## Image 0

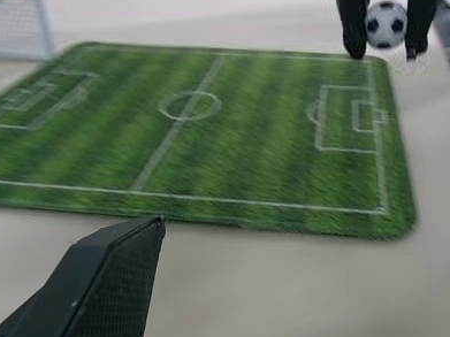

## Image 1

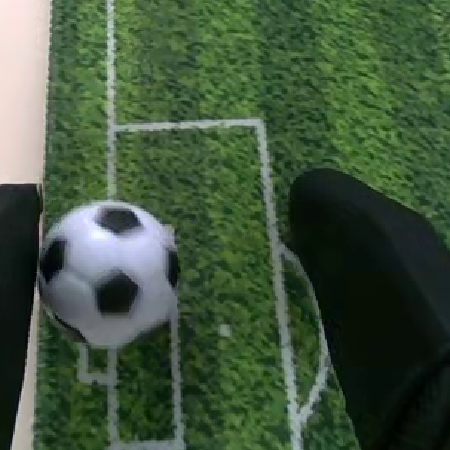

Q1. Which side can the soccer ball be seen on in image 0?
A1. Right

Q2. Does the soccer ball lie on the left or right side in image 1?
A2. Left

